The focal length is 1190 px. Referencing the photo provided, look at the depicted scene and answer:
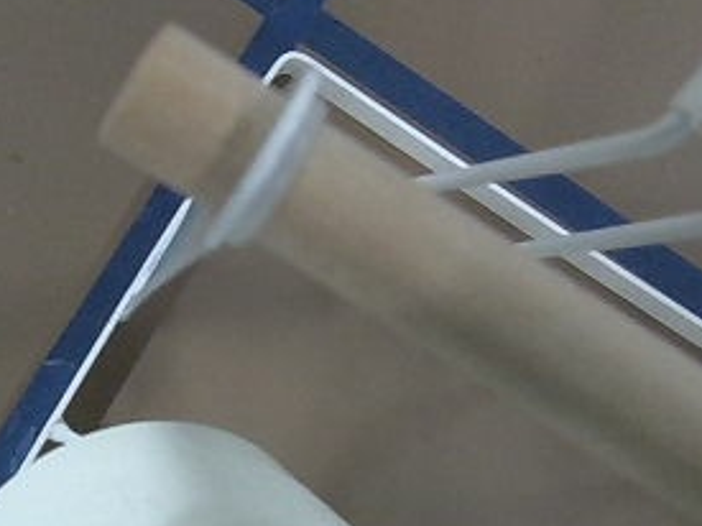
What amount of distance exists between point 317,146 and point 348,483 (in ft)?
0.27

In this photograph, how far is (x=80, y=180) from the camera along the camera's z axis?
277 mm

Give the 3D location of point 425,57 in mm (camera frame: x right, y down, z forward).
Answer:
(17, -50, 300)

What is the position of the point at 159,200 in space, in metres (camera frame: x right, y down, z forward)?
(-0.045, -0.015, 0.281)

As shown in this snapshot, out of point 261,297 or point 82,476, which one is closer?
point 82,476

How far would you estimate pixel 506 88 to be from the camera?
0.30m

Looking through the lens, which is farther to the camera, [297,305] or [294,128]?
[297,305]

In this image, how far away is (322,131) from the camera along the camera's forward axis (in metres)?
0.26

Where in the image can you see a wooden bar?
(573, 345)

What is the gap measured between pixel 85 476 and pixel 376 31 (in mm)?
160

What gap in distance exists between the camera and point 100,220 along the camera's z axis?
277mm

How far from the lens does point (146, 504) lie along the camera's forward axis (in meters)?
0.16

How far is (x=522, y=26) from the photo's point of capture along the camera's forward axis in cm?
30.6

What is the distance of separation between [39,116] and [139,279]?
0.147 ft

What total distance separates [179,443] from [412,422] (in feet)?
0.39

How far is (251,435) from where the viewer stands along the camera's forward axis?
279 mm

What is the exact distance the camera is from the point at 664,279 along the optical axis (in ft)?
1.01

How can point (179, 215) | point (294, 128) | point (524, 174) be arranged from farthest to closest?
point (524, 174)
point (179, 215)
point (294, 128)
